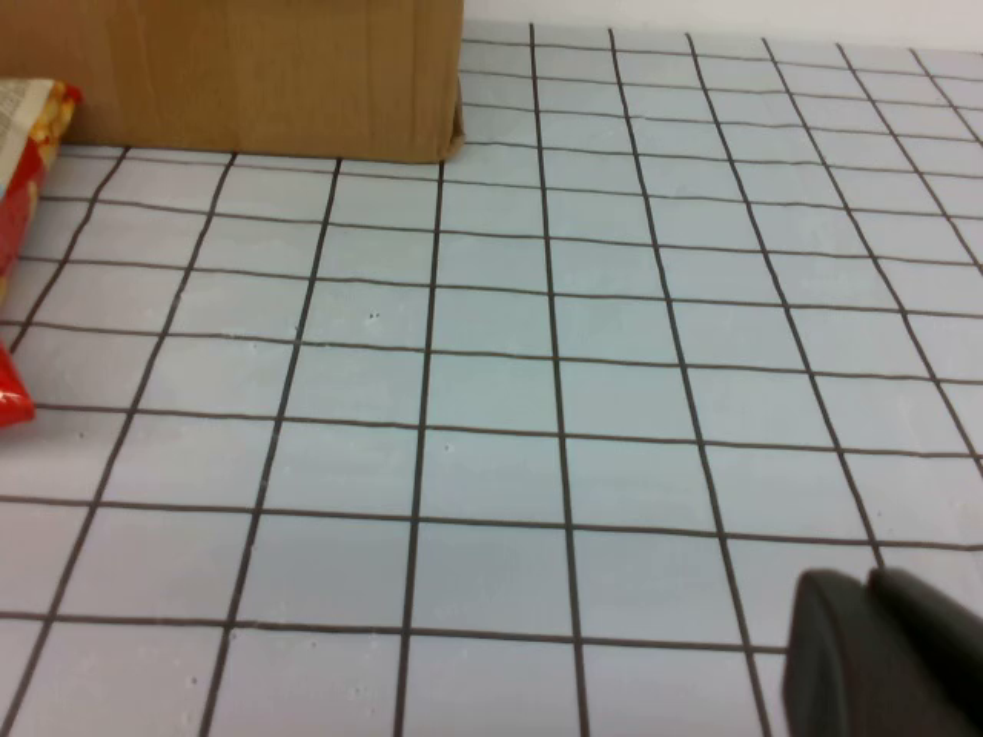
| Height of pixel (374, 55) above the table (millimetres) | 54 |
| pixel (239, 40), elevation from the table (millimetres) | 57 |
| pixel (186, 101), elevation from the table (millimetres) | 26 |
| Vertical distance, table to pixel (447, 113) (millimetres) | 28 |
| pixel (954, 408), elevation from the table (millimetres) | 0 |
